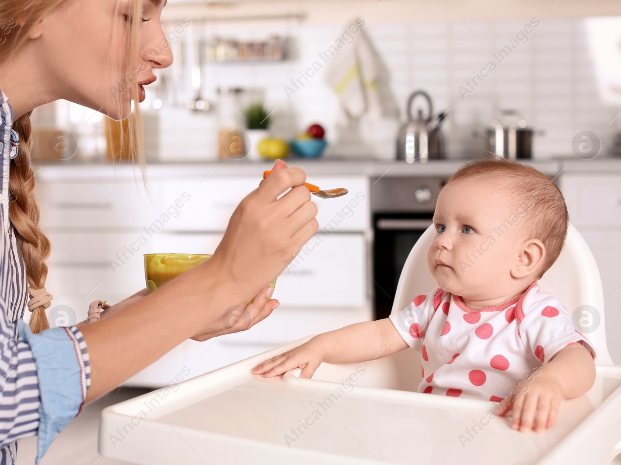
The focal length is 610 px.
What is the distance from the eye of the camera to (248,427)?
0.57 meters

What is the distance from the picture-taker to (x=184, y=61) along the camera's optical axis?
3007 mm

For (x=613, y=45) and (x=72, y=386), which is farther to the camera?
(x=613, y=45)

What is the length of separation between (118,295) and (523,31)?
210 centimetres

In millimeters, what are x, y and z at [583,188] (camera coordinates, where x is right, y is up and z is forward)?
(969, 158, 2150)

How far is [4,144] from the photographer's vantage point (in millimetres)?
863

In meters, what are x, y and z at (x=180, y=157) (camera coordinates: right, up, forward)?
(-0.65, 0.38, 3.09)

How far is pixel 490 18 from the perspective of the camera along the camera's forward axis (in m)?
2.76

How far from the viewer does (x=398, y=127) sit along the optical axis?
113 inches

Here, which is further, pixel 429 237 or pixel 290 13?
pixel 290 13

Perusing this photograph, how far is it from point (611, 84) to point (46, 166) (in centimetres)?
245

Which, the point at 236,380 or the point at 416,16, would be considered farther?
the point at 416,16

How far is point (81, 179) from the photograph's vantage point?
2.43 metres

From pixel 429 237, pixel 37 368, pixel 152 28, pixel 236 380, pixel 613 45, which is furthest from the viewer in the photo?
pixel 613 45

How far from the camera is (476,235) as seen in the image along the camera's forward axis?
893 mm

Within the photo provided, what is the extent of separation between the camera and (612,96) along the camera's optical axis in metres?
2.71

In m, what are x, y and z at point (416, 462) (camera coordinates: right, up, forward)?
(0.09, -0.19, 0.49)

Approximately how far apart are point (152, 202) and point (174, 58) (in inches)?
38.7

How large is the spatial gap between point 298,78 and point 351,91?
296mm

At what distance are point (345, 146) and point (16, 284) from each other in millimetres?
2148

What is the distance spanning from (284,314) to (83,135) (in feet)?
4.77

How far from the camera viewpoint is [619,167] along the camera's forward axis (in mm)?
2116

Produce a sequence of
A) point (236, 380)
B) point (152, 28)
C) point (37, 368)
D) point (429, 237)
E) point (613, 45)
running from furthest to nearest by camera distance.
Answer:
point (613, 45) → point (429, 237) → point (152, 28) → point (236, 380) → point (37, 368)
